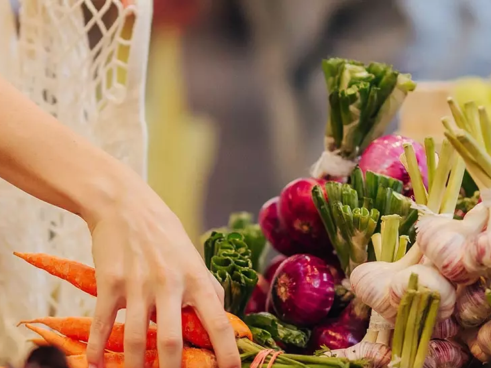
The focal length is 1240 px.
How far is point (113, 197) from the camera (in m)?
0.879
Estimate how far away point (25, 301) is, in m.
1.255
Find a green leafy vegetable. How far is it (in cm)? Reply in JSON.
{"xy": [361, 103], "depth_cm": 106.0}
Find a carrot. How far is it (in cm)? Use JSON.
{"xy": [91, 289], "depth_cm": 98.7}
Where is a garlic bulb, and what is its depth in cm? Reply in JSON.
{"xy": [451, 242], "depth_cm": 84.4}
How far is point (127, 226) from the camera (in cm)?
86.2
